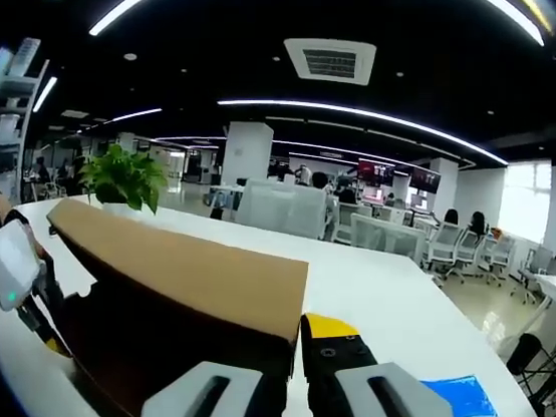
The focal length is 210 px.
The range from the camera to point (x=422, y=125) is 3.23 m.
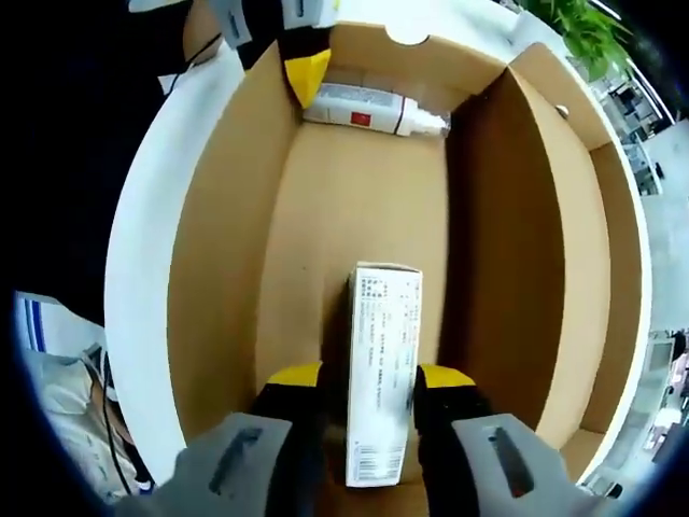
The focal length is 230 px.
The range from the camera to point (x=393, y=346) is 0.09 m.
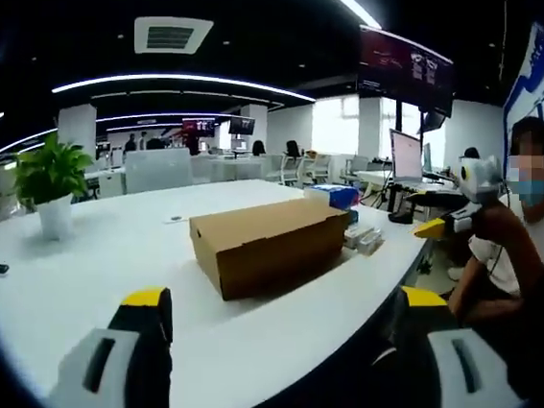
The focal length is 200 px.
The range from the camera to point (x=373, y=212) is 0.73 m.
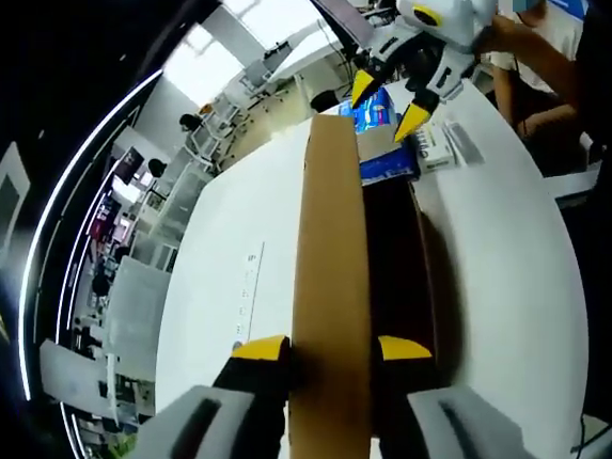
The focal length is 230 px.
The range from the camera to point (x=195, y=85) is 3.89 m.
